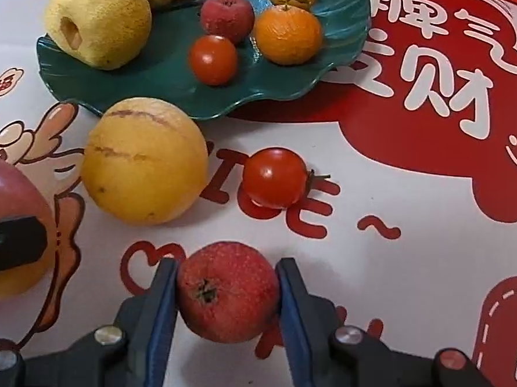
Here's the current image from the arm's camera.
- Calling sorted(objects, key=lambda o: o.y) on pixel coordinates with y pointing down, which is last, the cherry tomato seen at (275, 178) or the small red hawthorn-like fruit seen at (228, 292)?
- The small red hawthorn-like fruit.
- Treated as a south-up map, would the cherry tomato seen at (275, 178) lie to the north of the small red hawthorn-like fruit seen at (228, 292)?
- No.
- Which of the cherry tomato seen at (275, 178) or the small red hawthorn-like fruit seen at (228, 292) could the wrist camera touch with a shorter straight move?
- The small red hawthorn-like fruit.
